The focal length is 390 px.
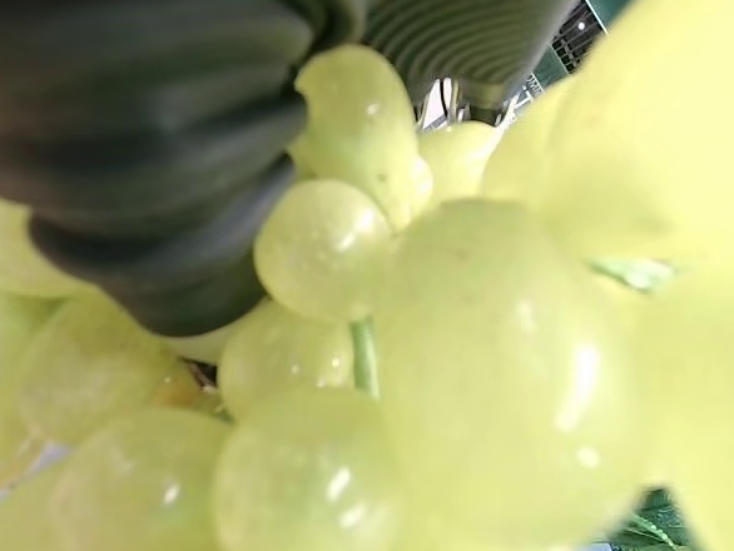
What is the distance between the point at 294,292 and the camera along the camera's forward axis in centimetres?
8.1

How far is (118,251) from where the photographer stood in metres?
0.064

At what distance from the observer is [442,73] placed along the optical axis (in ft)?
0.336

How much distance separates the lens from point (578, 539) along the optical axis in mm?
65

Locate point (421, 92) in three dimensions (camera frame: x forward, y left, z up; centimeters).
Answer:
(10.5, -1.4, 4.7)

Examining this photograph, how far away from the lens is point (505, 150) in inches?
3.34

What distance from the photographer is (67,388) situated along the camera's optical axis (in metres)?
0.082

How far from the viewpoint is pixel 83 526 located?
6.8 cm

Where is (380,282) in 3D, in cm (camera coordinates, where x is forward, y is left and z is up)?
(8.1, -0.3, -0.1)

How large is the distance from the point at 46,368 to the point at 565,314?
105 mm

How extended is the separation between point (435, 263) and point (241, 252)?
0.037m

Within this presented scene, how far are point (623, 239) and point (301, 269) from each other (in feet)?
0.196

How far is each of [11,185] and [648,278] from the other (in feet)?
0.355

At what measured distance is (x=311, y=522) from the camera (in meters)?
0.067

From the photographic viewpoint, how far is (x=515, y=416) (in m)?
0.067

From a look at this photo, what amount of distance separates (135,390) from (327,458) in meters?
0.050

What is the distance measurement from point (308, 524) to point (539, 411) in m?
0.044

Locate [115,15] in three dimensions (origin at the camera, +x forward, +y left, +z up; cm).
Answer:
(4.3, 2.8, 2.8)
